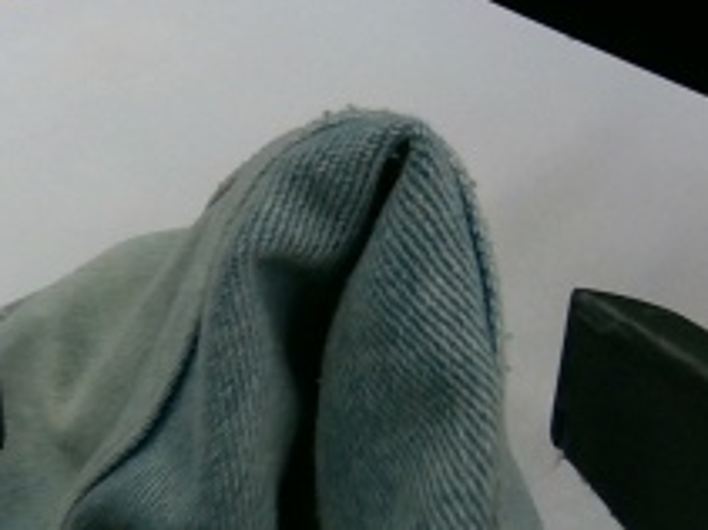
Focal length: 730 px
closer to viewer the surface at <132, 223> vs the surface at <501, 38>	The surface at <132, 223>.
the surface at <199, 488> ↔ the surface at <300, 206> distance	3 cm.
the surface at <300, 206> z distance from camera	7 cm.
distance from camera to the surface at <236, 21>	42 cm.
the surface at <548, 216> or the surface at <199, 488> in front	The surface at <199, 488>.
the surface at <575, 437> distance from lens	10 cm.
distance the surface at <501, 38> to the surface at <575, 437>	39 cm.
